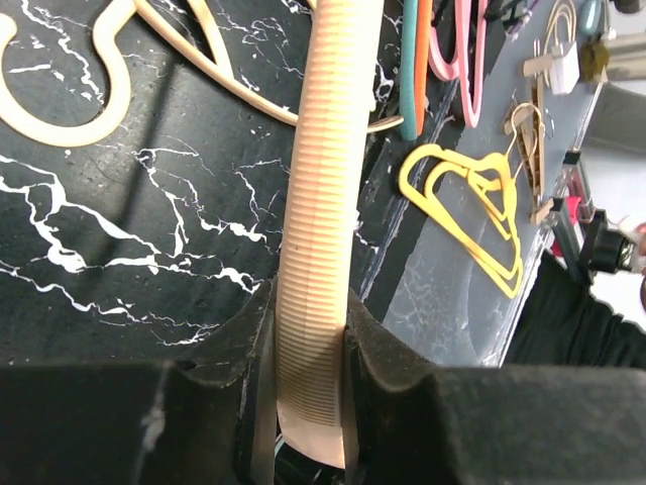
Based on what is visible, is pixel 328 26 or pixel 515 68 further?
pixel 515 68

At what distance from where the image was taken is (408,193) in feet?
1.36

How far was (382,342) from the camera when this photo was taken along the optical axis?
0.299 ft

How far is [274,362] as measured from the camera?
115mm

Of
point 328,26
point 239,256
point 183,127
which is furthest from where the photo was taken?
point 239,256

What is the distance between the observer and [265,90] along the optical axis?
28.4 cm

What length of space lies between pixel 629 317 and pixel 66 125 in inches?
51.85

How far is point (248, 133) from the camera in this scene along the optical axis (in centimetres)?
28.0

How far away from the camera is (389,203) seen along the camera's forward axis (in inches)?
16.29

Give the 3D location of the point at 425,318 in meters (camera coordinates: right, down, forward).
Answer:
(0.144, 0.096, 0.518)

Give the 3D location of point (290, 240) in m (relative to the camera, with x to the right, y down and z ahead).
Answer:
(-0.007, -0.001, 0.108)

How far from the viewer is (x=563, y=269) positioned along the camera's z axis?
104.2 cm

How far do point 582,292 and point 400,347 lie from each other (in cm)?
122.9

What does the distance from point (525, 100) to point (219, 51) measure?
0.52 metres

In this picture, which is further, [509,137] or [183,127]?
[509,137]

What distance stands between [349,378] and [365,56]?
8.2 cm

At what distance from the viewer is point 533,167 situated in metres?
0.64
